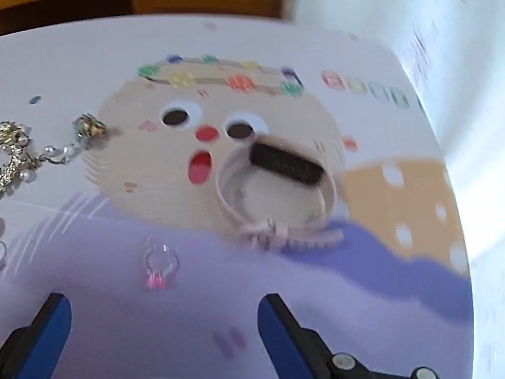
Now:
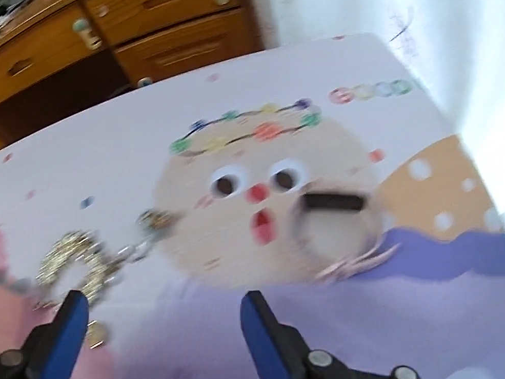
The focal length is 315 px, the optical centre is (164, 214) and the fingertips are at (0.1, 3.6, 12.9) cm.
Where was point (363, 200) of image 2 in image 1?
[318, 173]
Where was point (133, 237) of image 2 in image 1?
[63, 141]
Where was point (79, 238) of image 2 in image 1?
[11, 129]
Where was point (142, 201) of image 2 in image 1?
[87, 110]
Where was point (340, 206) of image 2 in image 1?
[292, 175]
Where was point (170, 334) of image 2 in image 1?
[61, 247]
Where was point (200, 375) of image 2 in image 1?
[74, 303]
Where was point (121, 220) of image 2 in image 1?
[58, 121]
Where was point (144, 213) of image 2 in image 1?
[82, 117]
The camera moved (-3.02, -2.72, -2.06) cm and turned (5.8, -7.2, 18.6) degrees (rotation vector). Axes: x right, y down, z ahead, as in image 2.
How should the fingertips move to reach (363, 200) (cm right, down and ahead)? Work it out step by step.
In image 1: (318, 173)
Lens distortion: too large to triangulate
Depth by eye ≈ 16.5 cm
Right of the camera ≈ 12.2 cm
Down from the camera ≈ -0.9 cm
Offset = (right, down, depth) - fingertips = (12.2, -0.9, 16.5) - (0.1, 3.6, 12.9) = (12.1, -4.5, 3.6) cm
Between the fingers? no
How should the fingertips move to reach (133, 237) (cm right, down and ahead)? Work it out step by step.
In image 1: (63, 141)
Lens distortion: too large to triangulate
Depth by eye ≈ 24.2 cm
Right of the camera = (x - centre x) × depth / focal length = (133 - 164) × 24.2 / 315 = -2.4 cm
Down from the camera = (y - centre y) × depth / focal length = (237 - 214) × 24.2 / 315 = 1.8 cm
Offset = (right, down, depth) - fingertips = (-2.4, 1.8, 24.2) - (0.1, 3.6, 12.9) = (-2.5, -1.8, 11.3) cm
Between the fingers? no
